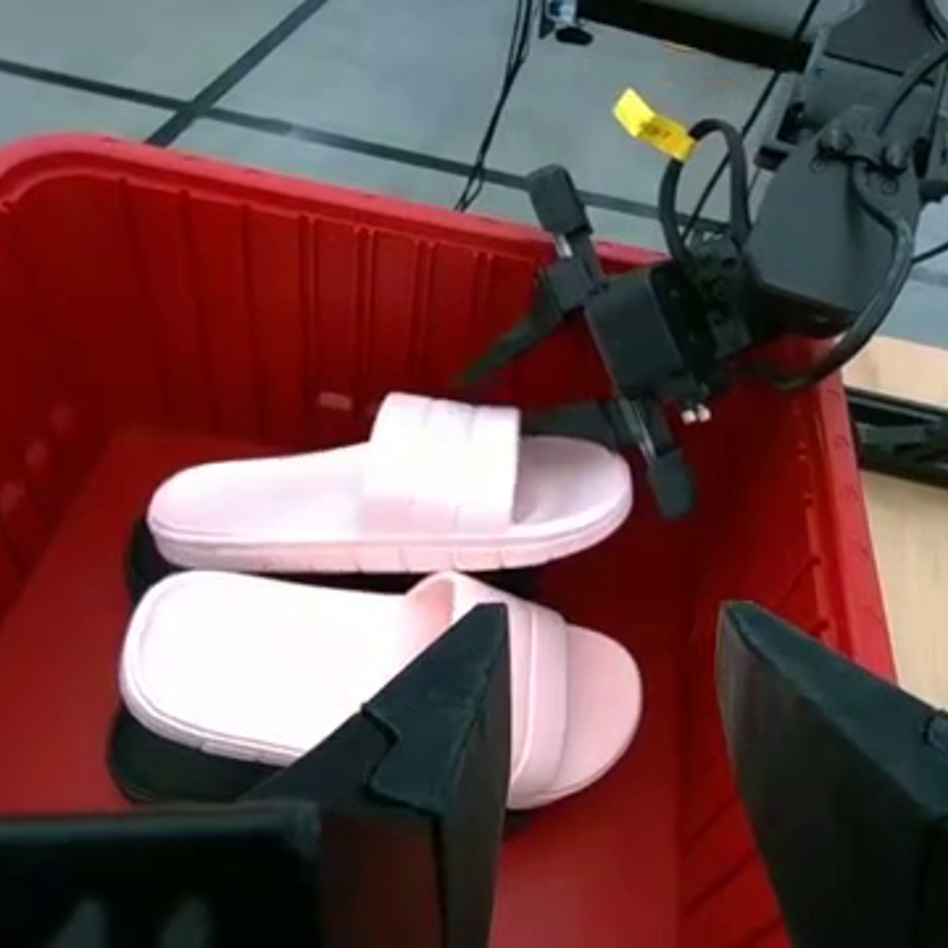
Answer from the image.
how far ahead of the gripper tips is the pale slide at pixel (x=454, y=496) along its axis
Reply in plain English. -> The remaining forward travel before the fingers are even with the pale slide at pixel (x=454, y=496) is 28.1 centimetres.
How much left-right adjustment before the fingers are lined up with the pale slide at pixel (x=454, y=496)? Reply in plain English. -> With respect to the gripper tips, the lateral displacement of the pale slide at pixel (x=454, y=496) is 5.1 centimetres left.
